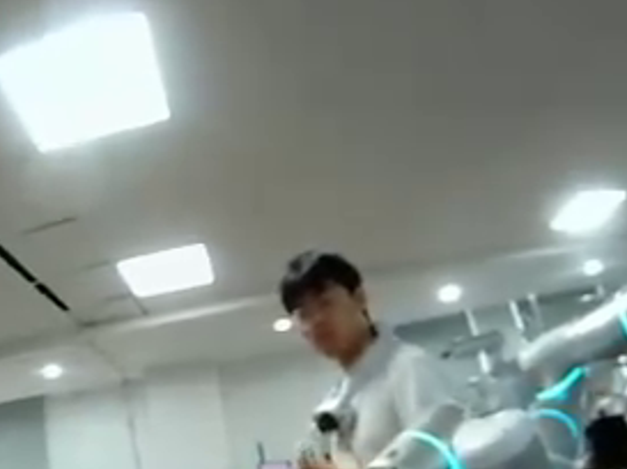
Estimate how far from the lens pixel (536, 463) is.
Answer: 1.5 feet.
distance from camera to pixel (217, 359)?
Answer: 16.5 feet.
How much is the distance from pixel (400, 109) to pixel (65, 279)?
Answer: 7.7 feet.
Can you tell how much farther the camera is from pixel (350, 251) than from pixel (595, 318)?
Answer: 10.0 feet.
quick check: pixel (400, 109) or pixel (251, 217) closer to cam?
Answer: Pixel (400, 109).
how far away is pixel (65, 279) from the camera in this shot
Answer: 9.6 feet.
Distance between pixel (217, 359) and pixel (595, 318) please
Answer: 15.4 feet.
